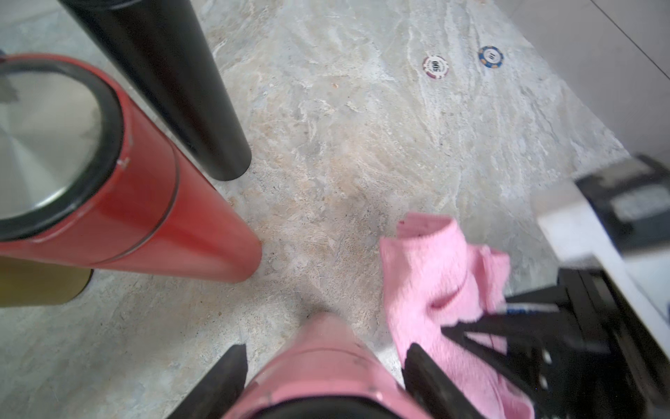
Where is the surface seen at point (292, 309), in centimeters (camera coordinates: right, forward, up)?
(-3.7, 26.7, -9.6)

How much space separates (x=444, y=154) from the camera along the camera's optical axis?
1.080ft

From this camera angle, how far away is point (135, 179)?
75mm

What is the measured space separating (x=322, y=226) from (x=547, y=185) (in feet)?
1.065

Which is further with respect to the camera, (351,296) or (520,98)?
(520,98)

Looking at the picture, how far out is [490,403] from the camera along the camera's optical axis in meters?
0.188

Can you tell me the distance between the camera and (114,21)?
12.1cm

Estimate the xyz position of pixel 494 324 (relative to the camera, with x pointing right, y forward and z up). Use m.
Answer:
(0.120, 0.164, -0.069)

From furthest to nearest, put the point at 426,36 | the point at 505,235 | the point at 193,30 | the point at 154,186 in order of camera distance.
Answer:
the point at 426,36 > the point at 505,235 > the point at 193,30 > the point at 154,186

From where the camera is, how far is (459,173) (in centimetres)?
32.3

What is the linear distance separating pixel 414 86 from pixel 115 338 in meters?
0.484

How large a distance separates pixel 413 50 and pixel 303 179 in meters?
0.271

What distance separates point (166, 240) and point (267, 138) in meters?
0.241

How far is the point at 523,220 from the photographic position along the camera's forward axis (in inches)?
12.33

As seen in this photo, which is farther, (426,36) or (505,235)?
(426,36)

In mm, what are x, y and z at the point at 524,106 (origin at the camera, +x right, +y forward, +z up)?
(308, 361, 163)

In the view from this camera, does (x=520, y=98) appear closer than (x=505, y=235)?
No

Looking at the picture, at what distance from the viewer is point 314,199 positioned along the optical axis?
0.300 m

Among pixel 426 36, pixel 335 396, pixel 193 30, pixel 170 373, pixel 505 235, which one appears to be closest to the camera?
pixel 335 396

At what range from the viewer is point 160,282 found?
264 mm

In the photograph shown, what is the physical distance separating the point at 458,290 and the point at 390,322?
0.187 ft

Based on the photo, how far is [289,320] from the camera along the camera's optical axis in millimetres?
264

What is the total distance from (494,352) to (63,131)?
263mm
